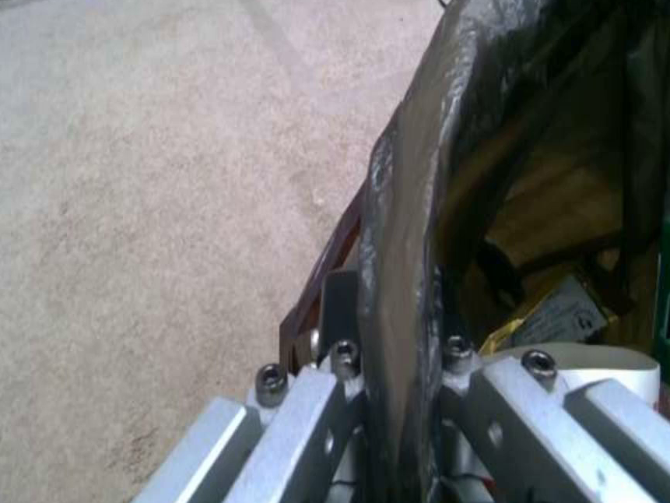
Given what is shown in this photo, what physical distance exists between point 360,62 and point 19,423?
67.3 centimetres

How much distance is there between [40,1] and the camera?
0.98 metres

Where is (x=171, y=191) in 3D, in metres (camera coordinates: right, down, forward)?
(-0.242, -0.068, 0.577)

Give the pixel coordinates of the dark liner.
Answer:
(410, 198)

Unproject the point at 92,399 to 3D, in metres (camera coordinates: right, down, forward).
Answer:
(-0.250, 0.115, 0.402)

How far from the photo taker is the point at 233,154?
2.042ft

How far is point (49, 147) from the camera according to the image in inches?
25.26

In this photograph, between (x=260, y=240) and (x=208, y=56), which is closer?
(x=260, y=240)

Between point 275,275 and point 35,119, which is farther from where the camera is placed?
point 35,119

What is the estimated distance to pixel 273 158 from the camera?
24.24 inches

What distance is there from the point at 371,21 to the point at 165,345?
701mm

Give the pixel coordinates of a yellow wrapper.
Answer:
(506, 330)

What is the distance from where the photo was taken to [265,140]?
25.17 inches

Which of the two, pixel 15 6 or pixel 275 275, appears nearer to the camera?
pixel 275 275

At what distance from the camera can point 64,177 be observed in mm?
597

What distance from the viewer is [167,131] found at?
25.98 inches

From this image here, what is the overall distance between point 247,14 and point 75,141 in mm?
445

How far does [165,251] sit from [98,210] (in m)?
0.13

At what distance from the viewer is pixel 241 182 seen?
584mm
